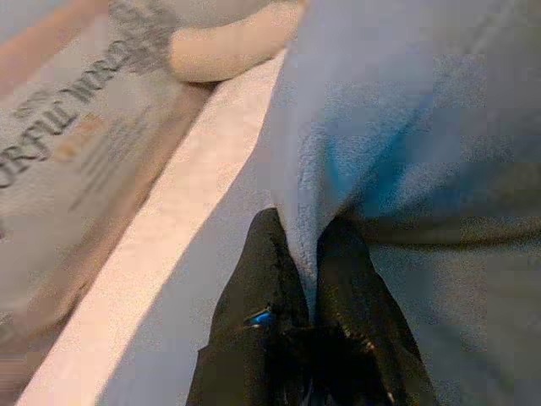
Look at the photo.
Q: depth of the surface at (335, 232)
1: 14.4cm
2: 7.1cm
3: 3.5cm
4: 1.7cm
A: 2
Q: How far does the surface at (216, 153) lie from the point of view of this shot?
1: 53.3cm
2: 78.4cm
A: 2
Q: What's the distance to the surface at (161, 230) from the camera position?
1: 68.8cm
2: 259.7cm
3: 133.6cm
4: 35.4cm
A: 1
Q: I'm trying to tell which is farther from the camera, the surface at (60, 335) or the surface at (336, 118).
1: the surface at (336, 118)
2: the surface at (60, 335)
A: 2
